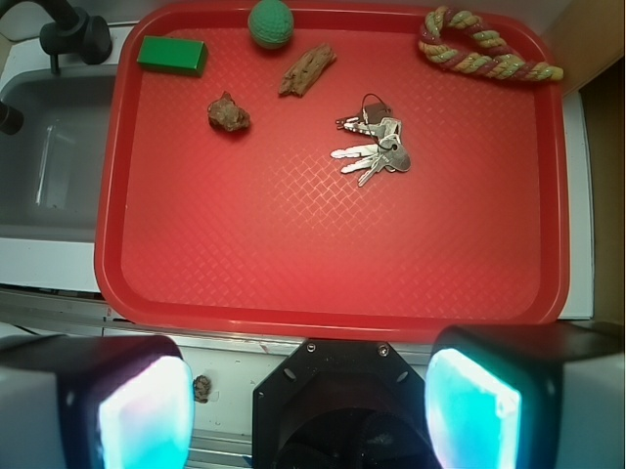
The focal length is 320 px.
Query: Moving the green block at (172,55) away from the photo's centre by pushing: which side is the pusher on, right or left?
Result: Right
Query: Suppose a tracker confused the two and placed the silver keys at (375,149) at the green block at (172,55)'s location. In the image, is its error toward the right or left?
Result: Left
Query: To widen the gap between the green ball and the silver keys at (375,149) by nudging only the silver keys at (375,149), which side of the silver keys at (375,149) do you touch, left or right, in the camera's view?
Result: Left
